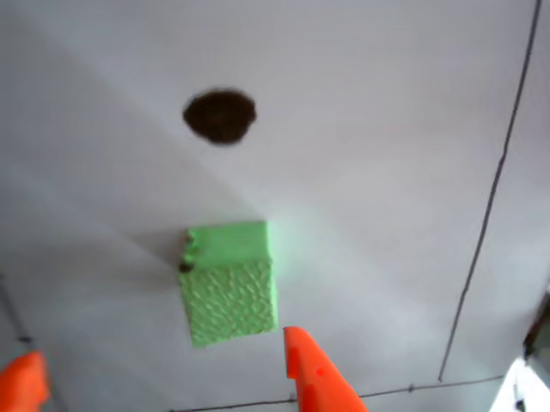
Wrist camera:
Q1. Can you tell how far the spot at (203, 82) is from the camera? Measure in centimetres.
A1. Depth: 10.3 centimetres.

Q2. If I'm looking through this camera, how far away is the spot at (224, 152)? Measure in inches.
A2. I'd say 4.5 inches.

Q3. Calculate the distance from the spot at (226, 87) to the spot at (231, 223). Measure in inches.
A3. That's roughly 2.1 inches.

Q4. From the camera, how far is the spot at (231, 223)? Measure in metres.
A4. Close to 0.129 metres.

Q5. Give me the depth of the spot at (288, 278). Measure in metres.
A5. Close to 0.142 metres.

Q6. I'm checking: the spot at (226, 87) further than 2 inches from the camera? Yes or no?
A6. Yes.

